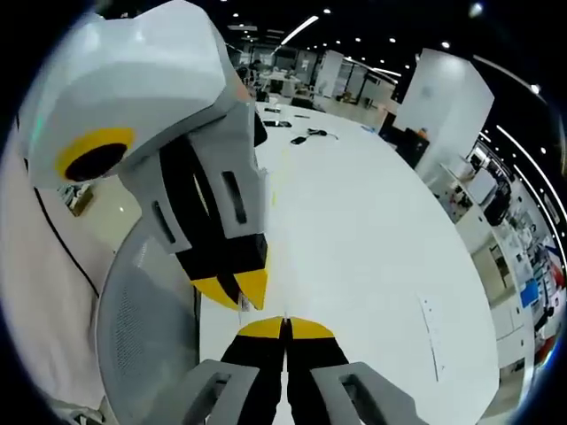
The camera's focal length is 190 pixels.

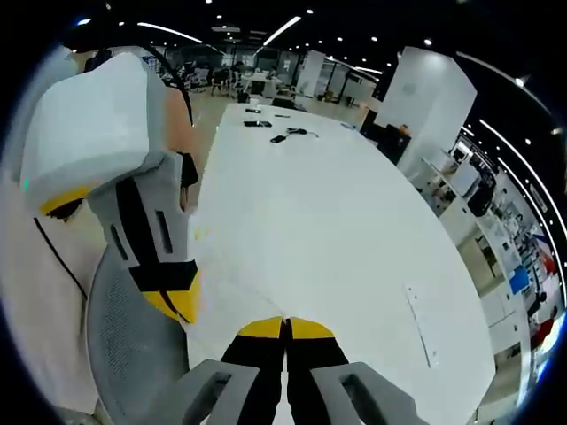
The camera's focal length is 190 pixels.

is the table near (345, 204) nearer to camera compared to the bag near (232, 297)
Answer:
No
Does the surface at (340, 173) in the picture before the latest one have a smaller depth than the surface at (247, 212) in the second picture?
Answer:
No
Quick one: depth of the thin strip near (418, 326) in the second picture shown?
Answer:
378 mm
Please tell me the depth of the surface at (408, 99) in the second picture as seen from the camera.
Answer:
1869 mm
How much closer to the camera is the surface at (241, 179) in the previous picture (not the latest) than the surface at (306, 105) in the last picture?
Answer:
4409 mm
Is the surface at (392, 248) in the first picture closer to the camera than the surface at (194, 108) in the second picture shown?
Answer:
Yes
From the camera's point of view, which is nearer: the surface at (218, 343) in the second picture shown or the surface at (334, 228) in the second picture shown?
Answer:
The surface at (218, 343) in the second picture shown
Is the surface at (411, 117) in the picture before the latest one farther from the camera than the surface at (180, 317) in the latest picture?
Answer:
Yes
